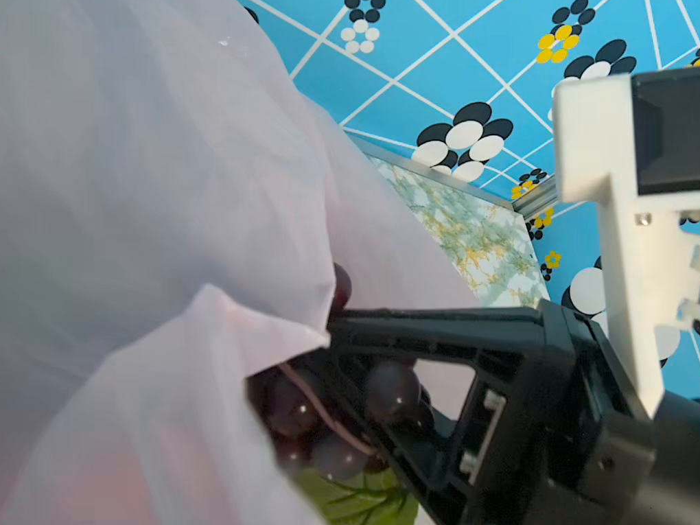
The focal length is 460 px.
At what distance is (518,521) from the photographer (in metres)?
0.103

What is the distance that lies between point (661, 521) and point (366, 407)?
9.3 cm

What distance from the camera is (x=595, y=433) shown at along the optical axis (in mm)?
92

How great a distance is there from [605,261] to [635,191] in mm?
21

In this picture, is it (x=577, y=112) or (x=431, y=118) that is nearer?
(x=577, y=112)

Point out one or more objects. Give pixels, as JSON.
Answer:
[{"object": "green leaf", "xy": [357, 511]}]

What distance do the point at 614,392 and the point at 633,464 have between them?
0.069ft

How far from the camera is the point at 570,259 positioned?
29.62 inches

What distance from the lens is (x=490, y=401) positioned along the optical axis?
0.125 metres

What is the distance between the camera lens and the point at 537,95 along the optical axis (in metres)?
0.585

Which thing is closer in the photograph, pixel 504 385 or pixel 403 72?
pixel 504 385

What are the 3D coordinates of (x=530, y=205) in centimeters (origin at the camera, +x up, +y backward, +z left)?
(10.1, -80.0, -33.4)

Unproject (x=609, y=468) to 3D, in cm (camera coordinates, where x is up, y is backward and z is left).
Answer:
(-4.3, -9.0, -5.8)

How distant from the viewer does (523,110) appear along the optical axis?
1.993ft

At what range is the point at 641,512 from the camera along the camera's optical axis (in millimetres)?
109

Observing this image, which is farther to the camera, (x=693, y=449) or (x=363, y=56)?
(x=363, y=56)

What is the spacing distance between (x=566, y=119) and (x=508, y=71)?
0.478 metres

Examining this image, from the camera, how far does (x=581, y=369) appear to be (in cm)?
11.5
